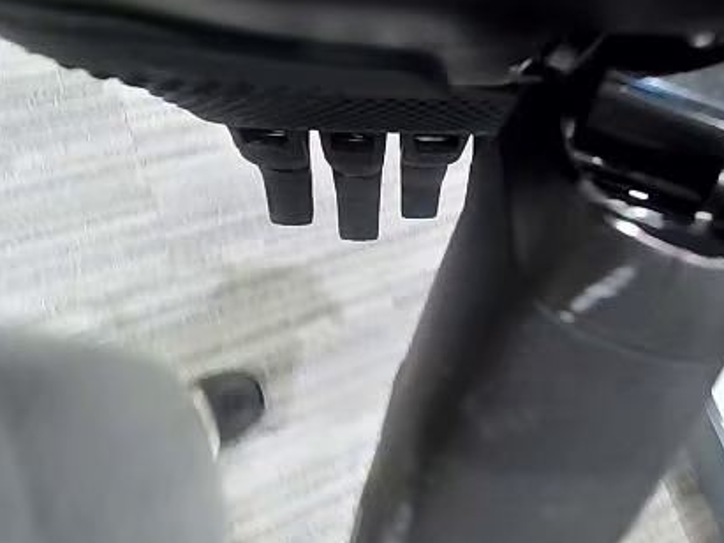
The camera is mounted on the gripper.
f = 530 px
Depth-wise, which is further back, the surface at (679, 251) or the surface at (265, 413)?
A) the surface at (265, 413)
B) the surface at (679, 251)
A
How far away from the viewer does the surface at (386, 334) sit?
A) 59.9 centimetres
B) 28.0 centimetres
A
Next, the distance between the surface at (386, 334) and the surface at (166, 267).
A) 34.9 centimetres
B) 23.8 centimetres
B
